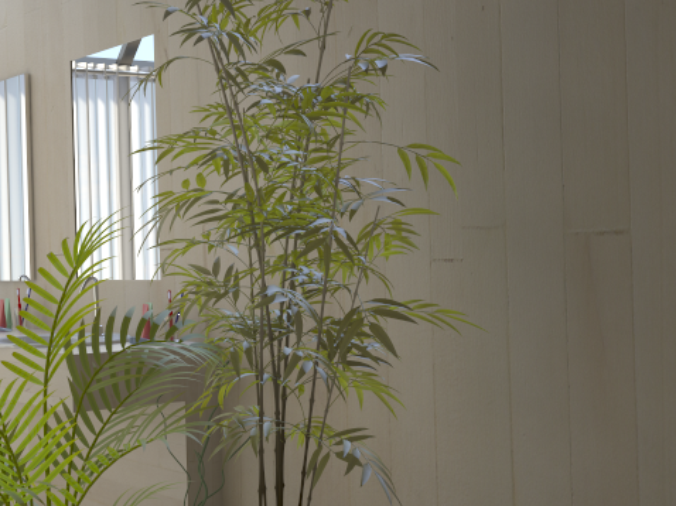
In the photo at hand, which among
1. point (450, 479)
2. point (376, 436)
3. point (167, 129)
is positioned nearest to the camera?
point (450, 479)

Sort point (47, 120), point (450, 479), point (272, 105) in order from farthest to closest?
point (47, 120) > point (450, 479) > point (272, 105)

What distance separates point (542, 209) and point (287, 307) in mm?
633

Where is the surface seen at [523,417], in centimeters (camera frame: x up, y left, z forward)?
(-39, -44, 303)

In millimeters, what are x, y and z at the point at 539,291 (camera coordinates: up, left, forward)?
(-91, -466, 2980)

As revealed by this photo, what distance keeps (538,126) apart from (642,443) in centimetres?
76

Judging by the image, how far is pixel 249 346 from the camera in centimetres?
282

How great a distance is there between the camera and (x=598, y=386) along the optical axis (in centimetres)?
285

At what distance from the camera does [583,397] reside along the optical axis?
289 cm

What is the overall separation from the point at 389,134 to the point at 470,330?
1.92ft

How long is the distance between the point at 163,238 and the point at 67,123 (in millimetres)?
868

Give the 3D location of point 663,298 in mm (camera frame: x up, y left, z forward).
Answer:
(-97, -681, 2713)

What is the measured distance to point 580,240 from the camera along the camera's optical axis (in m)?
2.88

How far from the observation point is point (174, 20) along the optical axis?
4.23 m

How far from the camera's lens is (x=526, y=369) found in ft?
9.90

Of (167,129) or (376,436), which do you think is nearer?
(376,436)

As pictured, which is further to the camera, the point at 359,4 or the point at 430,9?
the point at 359,4

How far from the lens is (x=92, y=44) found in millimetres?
4702

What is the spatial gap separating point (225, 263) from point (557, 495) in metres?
1.47

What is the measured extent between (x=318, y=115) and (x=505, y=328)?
77cm

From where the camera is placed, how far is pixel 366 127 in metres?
3.45

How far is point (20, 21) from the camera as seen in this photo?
17.1 ft

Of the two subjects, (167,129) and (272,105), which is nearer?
(272,105)
